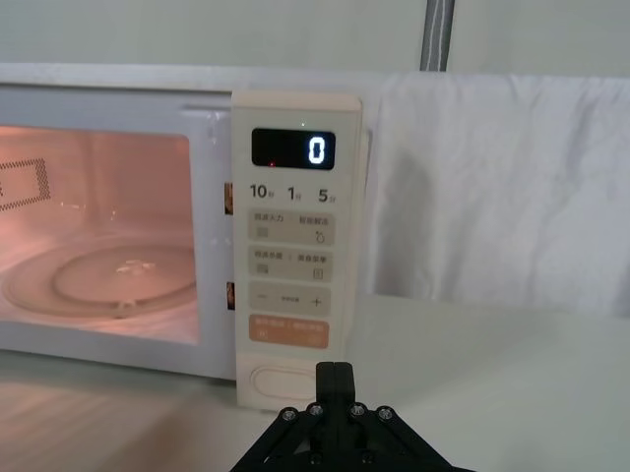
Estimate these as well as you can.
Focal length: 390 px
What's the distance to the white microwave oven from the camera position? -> 54.9 centimeters.
